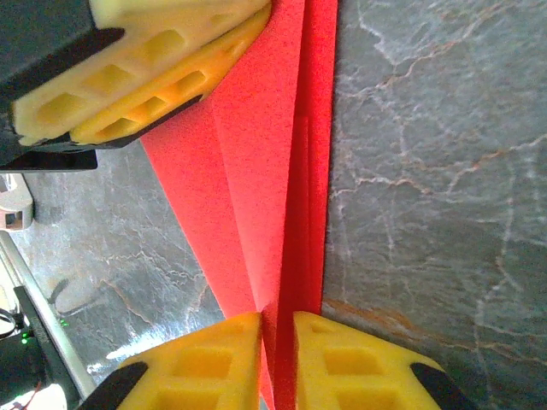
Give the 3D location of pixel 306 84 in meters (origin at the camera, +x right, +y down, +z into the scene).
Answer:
(0.007, -0.027, 0.077)

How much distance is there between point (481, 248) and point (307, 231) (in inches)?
1.48

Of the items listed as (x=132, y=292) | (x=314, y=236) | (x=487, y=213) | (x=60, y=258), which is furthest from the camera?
(x=60, y=258)

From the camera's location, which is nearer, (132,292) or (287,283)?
(287,283)

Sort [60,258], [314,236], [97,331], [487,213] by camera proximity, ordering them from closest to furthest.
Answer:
[487,213] → [314,236] → [97,331] → [60,258]

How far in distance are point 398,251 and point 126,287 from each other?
0.155m

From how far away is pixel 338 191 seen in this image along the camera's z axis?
0.079m

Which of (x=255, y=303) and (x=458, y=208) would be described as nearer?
(x=458, y=208)

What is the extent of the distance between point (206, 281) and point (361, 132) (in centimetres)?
8.1

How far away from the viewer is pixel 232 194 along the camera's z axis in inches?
3.90

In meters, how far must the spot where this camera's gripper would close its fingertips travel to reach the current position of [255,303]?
0.010

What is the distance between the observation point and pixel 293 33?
2.96 inches

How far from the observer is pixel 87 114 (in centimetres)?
7.6

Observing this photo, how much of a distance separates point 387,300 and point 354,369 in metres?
0.017

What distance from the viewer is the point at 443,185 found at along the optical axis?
0.206 ft

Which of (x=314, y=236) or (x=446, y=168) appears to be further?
(x=314, y=236)

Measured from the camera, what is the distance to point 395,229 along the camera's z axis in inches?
2.79

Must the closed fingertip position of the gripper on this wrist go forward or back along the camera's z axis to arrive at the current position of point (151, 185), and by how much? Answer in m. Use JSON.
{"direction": "forward", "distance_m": 0.048}

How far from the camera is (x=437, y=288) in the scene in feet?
0.218

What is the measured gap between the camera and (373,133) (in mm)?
71

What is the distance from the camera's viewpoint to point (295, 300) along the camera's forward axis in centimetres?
8.8

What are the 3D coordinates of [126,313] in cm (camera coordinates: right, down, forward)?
(-8.4, 6.2, 18.5)

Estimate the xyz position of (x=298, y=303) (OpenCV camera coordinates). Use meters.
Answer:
(0.006, 0.027, 0.088)

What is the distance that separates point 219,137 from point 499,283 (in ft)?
0.253

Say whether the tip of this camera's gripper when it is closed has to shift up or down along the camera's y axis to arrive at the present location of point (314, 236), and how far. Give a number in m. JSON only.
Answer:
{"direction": "up", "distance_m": 0.027}

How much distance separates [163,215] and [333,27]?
0.325 ft

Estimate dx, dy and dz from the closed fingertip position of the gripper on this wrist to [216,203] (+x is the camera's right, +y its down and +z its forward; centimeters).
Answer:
(-2.0, -3.5, 1.4)
